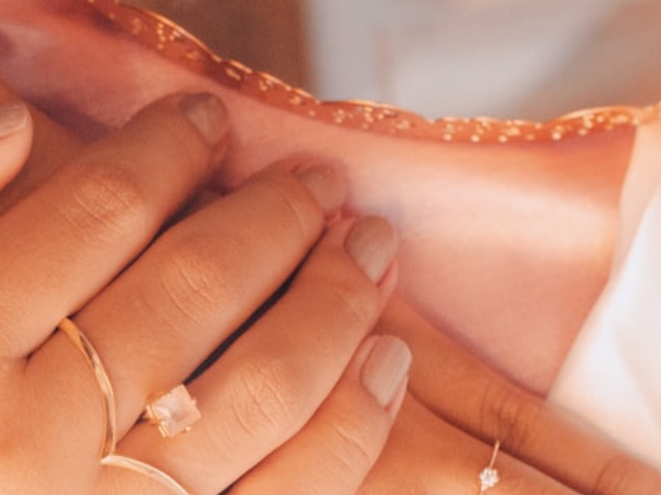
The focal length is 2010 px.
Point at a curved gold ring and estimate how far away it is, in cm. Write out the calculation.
Pixel: (99, 381)
Opposite edges: (69, 317), (117, 445)
Size in the image = √((117 − 69)² + (445 − 317)²) = 137 px
True size ≈ 1.9 cm
Distance = focal length × true size / size in the image = 2010 × 1.9 / 137 = 27.9 cm
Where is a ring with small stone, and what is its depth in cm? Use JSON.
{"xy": [484, 487], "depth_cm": 29.8}
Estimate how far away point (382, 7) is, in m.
0.29
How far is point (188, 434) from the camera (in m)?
0.28
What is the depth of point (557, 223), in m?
0.31
